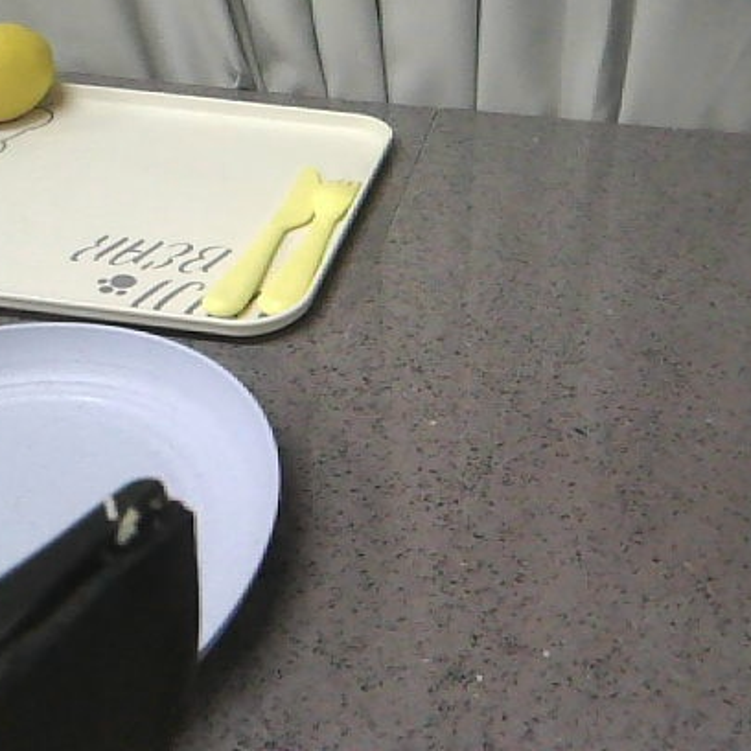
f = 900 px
Input: How far ahead, along the approach direction, is the plate near (17, 424) from the gripper fingers?
Output: Close to 24.7 centimetres.
Input: Is the plate near (17, 424) leftward or rightward of the gripper?
Output: That's left.
